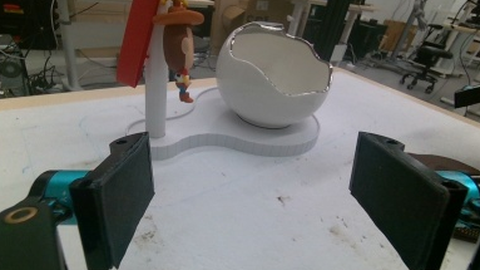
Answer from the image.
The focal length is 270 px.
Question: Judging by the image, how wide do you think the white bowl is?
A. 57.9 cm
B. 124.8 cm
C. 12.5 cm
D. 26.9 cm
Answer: C.

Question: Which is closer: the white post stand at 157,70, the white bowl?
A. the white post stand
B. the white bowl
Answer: A.

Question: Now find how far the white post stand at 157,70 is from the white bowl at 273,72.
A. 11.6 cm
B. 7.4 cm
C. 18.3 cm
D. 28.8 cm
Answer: C.

